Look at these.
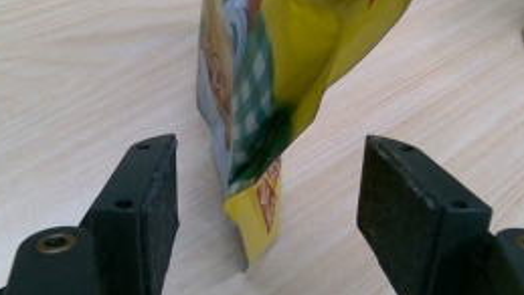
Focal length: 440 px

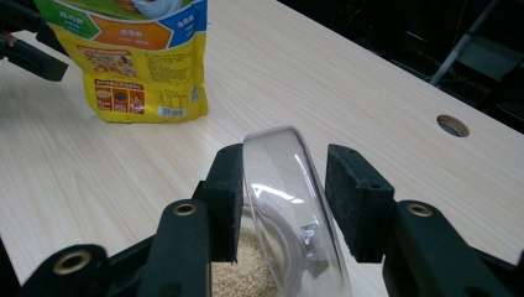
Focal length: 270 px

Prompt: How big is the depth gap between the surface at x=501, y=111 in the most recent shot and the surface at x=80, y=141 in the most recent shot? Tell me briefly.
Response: Approximately 23.7 inches.

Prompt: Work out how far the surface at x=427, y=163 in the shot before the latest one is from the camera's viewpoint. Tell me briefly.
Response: About 3.7 inches.

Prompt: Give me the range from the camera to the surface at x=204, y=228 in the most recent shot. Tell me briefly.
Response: Its depth is about 2.5 inches.

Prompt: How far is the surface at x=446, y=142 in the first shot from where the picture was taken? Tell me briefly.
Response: 8.4 inches, roughly.

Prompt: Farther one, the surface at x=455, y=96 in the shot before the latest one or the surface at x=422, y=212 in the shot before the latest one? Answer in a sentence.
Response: The more distant is the surface at x=455, y=96 in the shot before the latest one.

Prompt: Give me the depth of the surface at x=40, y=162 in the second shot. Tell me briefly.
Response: Estimated at 10.7 inches.

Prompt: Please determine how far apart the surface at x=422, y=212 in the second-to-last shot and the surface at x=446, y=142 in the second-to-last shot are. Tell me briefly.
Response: I'd say 5.7 inches.

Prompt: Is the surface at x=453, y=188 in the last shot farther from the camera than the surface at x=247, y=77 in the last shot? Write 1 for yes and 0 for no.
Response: 0

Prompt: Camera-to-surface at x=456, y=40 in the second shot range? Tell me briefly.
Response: Somewhere near 60.1 inches.

